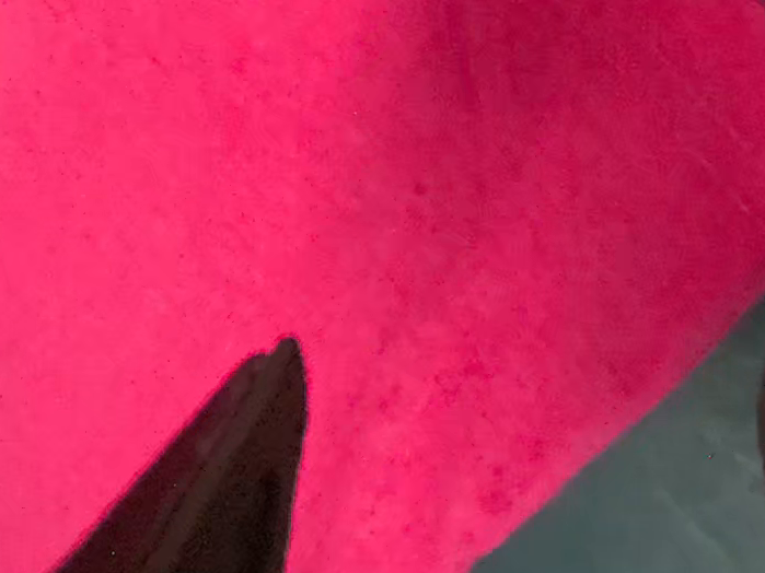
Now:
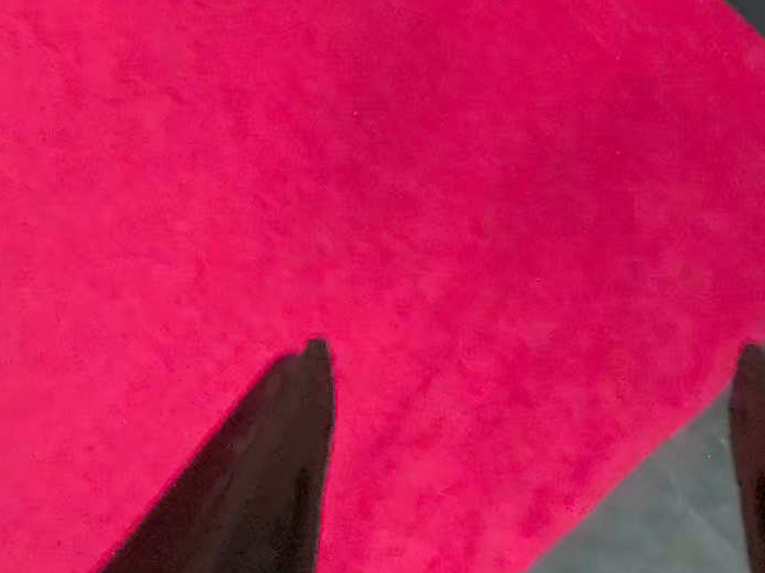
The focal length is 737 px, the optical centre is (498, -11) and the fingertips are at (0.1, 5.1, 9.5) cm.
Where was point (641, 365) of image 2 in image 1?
[590, 343]
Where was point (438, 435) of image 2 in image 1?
[398, 402]
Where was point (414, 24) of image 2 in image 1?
out of view
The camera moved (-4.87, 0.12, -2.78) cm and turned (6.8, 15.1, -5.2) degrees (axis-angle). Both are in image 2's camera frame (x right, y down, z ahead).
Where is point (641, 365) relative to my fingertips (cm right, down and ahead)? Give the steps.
Same point in image 1: (590, 343)
Lens distortion: small
Corrected for the turn = (590, 343) rotated by (-6.8, -15.1, 5.2) degrees = (355, 460)
Parallax in x = 355 - 641 = -286 px
Pixels from centre = 355 - 498 = -143 px
Depth = (focal length · move right - pixels from centre · move ahead) / parallax = (737 · (-4.87) - (-143) · (-2.78)) / (-286) = (-3589.19 - 397.54) / (-286) = -3986.73 / (-286) = 13.9 cm
Right of the camera ≈ 2.7 cm
Down from the camera ≈ 6.7 cm
From the fingertips = (right, down, depth) - fingertips = (2.7, 6.7, 13.9) - (0.1, 5.1, 9.5) = (2.6, 1.6, 4.4) cm
Between the fingers? no
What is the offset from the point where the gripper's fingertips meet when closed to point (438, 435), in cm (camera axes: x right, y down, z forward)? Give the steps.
Same point in image 1: (398, 402)
Lens distortion: small
Corrected for the turn = (398, 402) rotated by (-6.8, -15.1, 5.2) degrees = (120, 547)
Parallax in x = 120 - 438 = -318 px
Pixels from centre = 120 - 498 = -378 px
Depth = (focal length · move right - pixels from centre · move ahead) / parallax = (737 · (-4.87) - (-378) · (-2.78)) / (-318) = (-3589.19 - 1050.84) / (-318) = -4640.03 / (-318) = 14.6 cm
Right of the camera ≈ -1.2 cm
Down from the camera ≈ 8.3 cm
From the fingertips = (right, down, depth) - fingertips = (-1.2, 8.3, 14.6) - (0.1, 5.1, 9.5) = (-1.3, 3.2, 5.1) cm
Between the fingers? no
